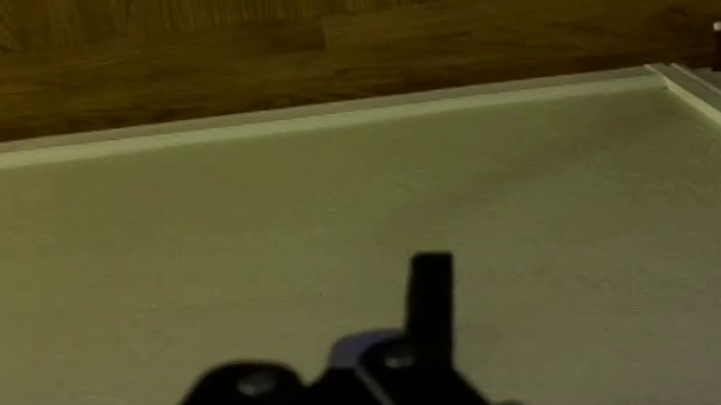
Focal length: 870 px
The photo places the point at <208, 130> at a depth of 4.6 ft.
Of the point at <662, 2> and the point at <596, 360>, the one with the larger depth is the point at <662, 2>.
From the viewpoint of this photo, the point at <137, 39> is 4.8 ft away.
